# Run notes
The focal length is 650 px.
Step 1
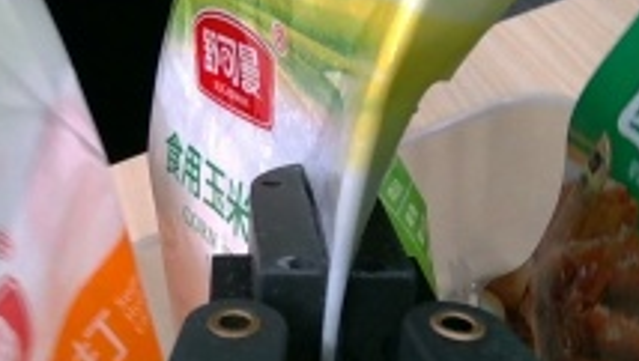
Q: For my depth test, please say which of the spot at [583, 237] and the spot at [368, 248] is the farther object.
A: the spot at [583, 237]
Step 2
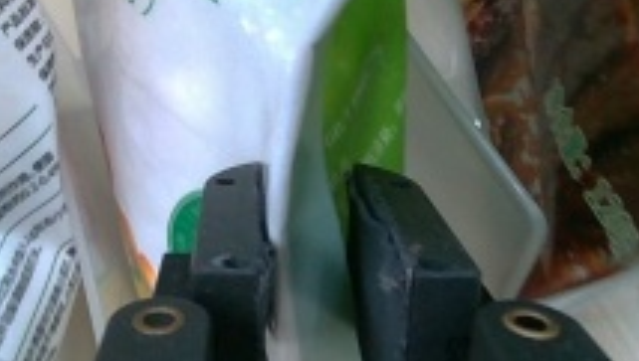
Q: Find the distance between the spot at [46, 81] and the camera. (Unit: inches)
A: ~4.6 inches
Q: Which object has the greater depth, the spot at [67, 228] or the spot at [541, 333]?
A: the spot at [67, 228]
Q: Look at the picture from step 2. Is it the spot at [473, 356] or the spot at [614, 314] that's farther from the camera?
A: the spot at [614, 314]
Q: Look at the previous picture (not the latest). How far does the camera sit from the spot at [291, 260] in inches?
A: ~3.2 inches
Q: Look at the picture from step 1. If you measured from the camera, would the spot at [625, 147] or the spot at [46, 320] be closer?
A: the spot at [46, 320]
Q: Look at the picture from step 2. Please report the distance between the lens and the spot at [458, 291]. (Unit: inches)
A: ~3.0 inches
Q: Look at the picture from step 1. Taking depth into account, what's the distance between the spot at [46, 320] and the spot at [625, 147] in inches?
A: ~6.3 inches
